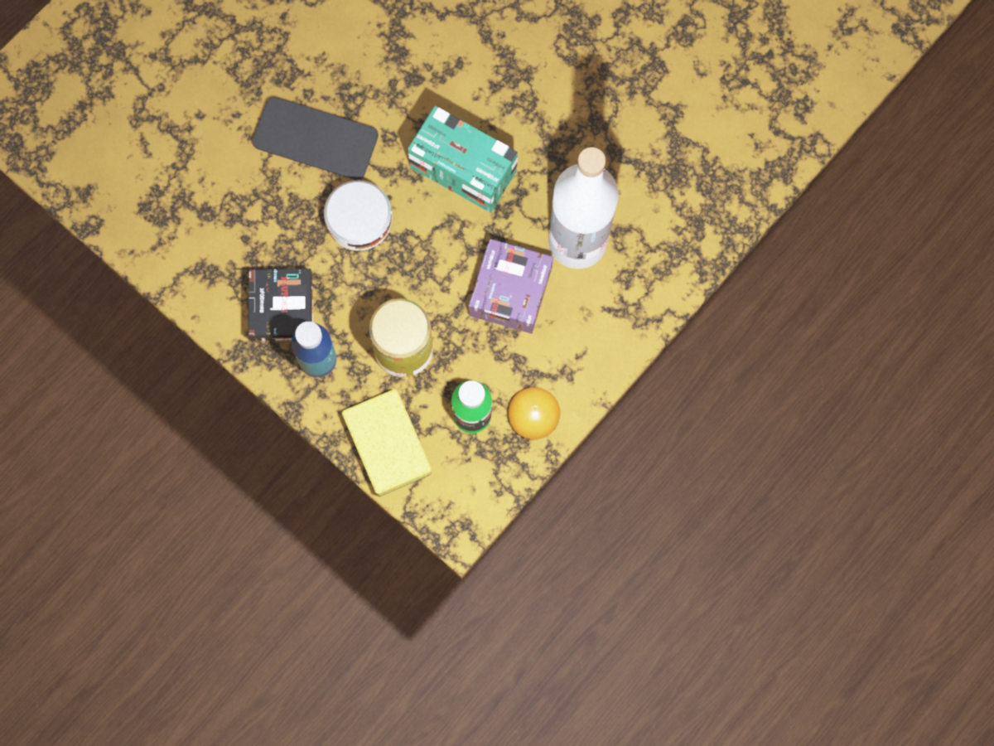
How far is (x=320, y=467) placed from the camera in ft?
9.534

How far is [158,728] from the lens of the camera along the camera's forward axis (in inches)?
110.66

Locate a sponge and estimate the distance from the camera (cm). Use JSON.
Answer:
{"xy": [387, 443], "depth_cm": 222.8}

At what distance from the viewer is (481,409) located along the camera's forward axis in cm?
216.8

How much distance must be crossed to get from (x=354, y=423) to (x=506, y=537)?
70.6 cm

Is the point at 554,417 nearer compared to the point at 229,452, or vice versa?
the point at 554,417

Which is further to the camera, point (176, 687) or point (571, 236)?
point (176, 687)

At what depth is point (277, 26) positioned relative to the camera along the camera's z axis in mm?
2382

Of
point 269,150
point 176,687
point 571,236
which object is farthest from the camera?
point 176,687

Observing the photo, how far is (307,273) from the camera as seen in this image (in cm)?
227.7

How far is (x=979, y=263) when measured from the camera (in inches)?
117.81

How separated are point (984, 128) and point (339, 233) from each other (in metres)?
1.296

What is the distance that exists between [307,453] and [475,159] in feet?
2.655

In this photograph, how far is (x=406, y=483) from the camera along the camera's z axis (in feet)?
7.322

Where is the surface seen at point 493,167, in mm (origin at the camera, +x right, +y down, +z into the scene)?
(-5, -257, 2261)

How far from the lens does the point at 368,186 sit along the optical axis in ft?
7.534

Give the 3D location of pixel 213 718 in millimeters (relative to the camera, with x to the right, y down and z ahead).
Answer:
(-442, 537, 2815)

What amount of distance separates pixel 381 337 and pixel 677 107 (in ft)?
1.698
